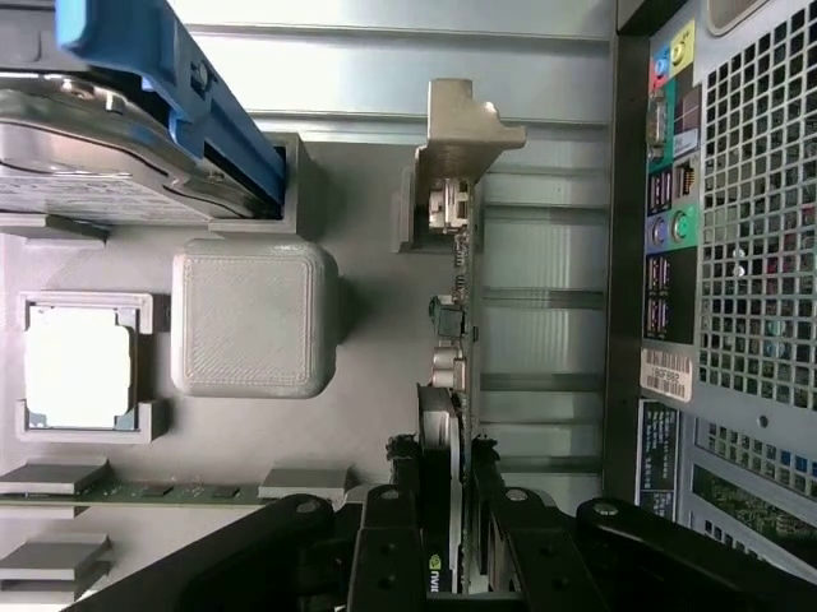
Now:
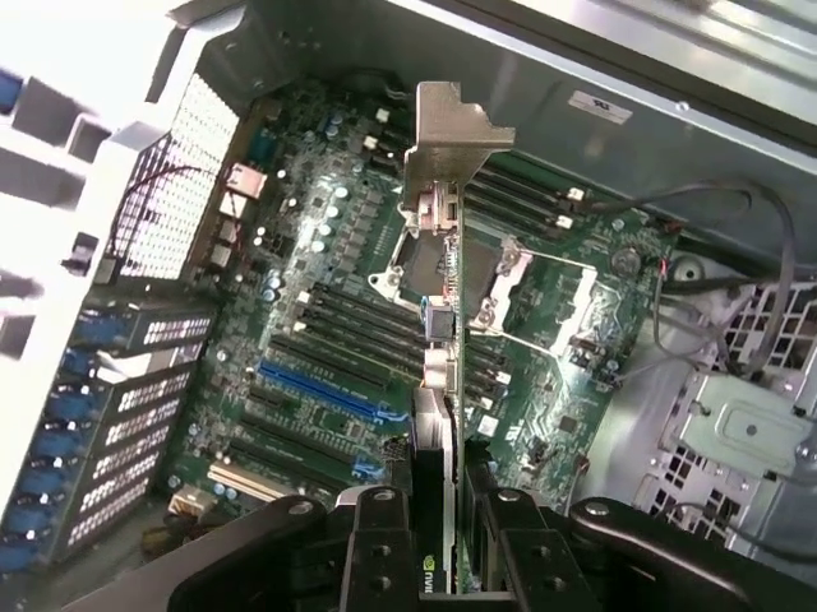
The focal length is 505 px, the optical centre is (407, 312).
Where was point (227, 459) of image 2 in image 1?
out of view
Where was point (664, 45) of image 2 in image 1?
out of view
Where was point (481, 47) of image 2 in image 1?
out of view
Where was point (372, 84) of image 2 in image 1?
out of view
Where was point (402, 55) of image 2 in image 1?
out of view
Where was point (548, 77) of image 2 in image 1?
out of view
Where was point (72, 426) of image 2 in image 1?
out of view
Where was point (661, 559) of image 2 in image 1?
on the gripper
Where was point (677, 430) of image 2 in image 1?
out of view
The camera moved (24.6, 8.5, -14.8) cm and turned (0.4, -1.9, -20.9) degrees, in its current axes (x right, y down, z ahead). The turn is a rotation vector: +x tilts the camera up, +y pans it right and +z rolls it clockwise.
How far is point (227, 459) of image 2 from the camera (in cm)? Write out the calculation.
In image 1: out of view, so can't triangulate
Depth ≈ 35.6 cm
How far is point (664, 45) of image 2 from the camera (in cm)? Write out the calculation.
In image 1: out of view, so can't triangulate
Depth ≈ 38.0 cm
